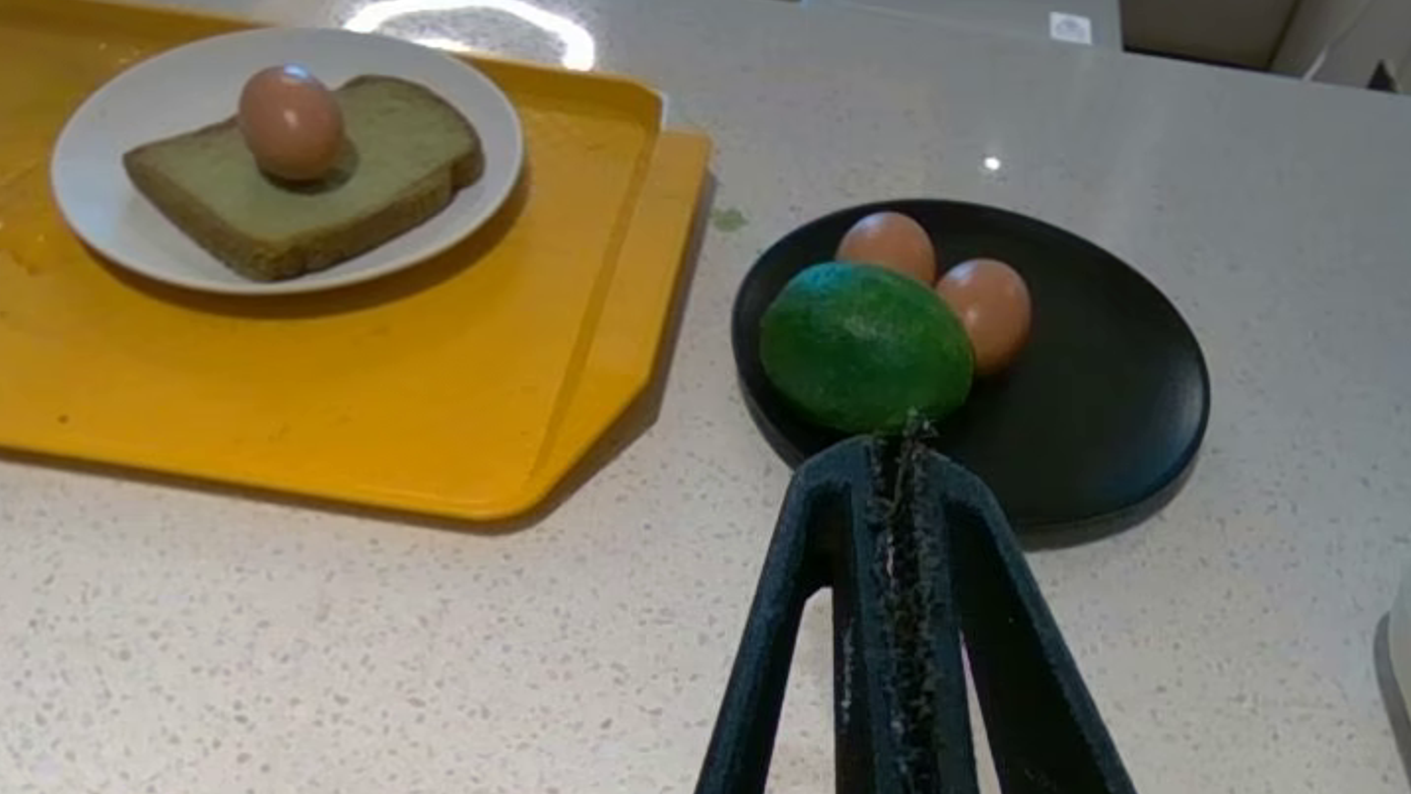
Q1. If the photo were rotated a quarter turn clockwise, would the plate at pixel (174, 91) end up nearer the bottom or top?
A1. top

Q2. Gust hitting the plate at pixel (174, 91) on its centre-facing side: would it move right or left in the photo?
A2. left

